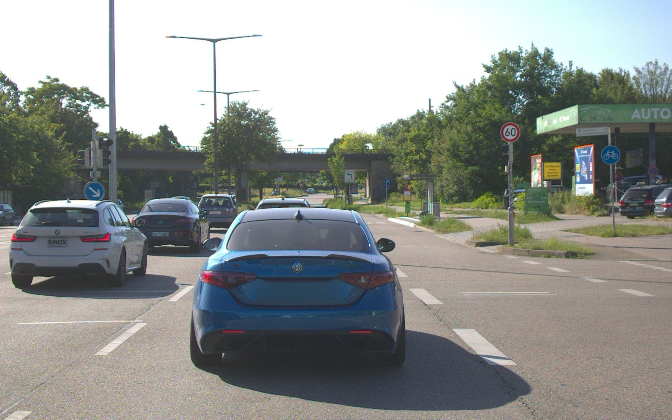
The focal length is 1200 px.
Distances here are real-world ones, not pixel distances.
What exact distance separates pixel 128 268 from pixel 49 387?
1023 cm

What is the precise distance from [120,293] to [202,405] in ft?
33.6

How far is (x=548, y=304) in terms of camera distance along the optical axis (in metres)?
17.1

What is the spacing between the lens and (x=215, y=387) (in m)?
9.61

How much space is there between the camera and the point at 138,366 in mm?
10696

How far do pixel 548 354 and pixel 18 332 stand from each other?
5.87 m

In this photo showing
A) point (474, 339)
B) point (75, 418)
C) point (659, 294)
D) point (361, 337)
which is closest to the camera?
point (75, 418)

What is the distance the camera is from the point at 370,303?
31.2 ft

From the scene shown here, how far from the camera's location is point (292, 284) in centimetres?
945

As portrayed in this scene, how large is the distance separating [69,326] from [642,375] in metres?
6.71

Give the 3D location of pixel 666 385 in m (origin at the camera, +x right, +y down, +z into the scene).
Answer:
(2.74, 1.47, 9.88)

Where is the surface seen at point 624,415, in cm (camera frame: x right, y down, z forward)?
(205, 147, 846)

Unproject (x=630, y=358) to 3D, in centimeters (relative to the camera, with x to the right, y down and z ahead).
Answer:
(285, 146, 1152)

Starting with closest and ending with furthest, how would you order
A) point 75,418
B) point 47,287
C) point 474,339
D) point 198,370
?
point 75,418 → point 198,370 → point 474,339 → point 47,287

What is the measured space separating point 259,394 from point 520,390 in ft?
6.88

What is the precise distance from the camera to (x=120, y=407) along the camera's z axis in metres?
8.65

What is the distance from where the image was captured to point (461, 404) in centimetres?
902

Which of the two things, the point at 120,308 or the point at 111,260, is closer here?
the point at 120,308

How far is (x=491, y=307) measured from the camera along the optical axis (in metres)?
16.5

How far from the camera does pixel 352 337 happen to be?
9.37 meters

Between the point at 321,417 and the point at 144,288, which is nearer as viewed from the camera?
the point at 321,417

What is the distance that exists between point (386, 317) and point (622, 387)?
201cm

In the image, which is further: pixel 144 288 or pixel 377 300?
pixel 144 288
